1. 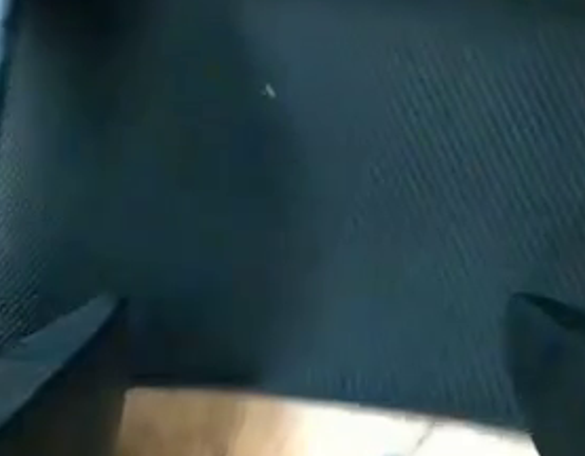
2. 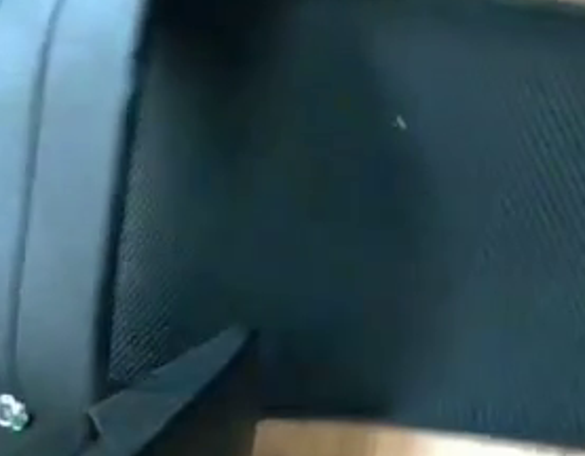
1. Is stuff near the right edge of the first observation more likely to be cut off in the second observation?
yes
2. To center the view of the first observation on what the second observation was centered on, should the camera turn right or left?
left
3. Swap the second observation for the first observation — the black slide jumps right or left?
left
